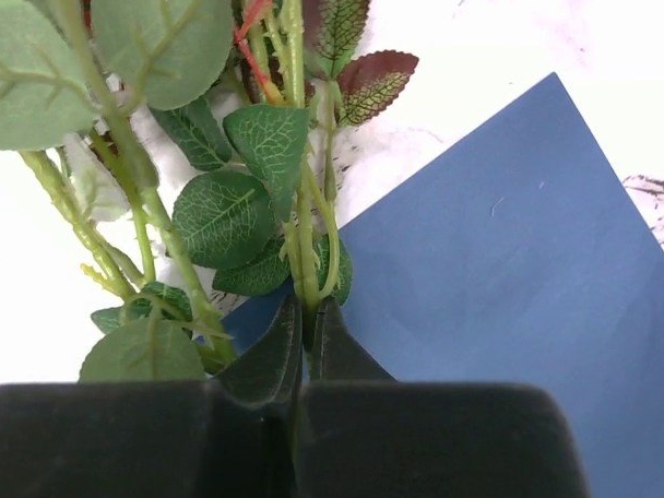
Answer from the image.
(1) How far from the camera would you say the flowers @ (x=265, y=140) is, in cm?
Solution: 11.0 cm
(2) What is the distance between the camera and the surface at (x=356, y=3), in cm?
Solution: 11.9 cm
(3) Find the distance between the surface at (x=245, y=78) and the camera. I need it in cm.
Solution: 12.6 cm
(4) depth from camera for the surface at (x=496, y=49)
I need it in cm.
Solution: 13.1 cm
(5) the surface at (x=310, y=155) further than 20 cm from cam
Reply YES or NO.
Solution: NO
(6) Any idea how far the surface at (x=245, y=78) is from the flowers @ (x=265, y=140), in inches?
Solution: 1.1 in
